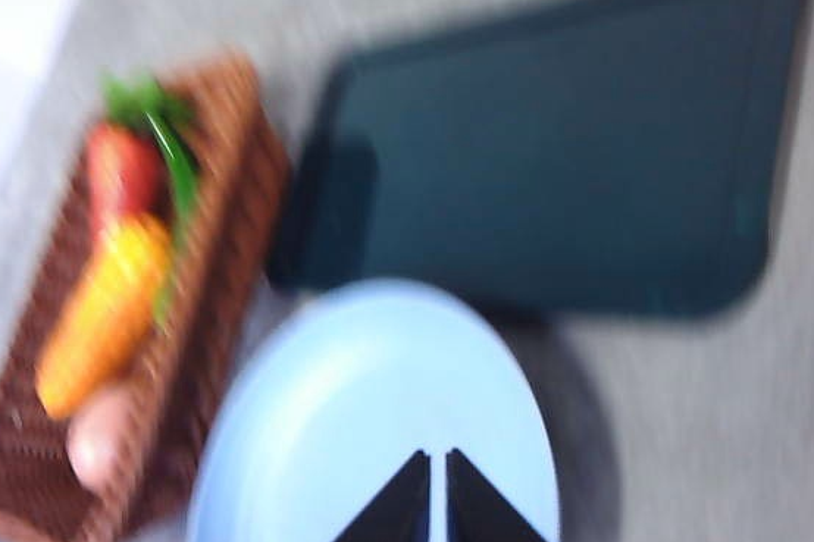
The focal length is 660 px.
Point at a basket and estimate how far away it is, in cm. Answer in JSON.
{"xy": [22, 494], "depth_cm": 38.8}
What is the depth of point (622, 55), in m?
0.259
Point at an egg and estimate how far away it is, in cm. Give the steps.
Position in the image: (97, 428)
Edge pixels: (82, 484), (110, 386)
Span in the image = √((110 − 82)² + (484 − 386)²) = 102 px
Actual span ≈ 5.7 cm
Depth = focal length × actual span ÷ span in the image = 660 × 5.7 ÷ 102 = 36.9 cm
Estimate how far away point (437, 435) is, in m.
0.274
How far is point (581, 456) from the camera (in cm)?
23.3
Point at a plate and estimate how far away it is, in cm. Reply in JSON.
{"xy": [385, 370], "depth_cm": 29.9}
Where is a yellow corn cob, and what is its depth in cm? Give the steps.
Position in the image: (105, 319)
Edge pixels: (49, 416), (160, 223)
Span in the image = √((160 − 49)² + (416 − 223)²) = 223 px
Actual span ≈ 13.4 cm
Depth = focal length × actual span ÷ span in the image = 660 × 13.4 ÷ 223 = 39.7 cm
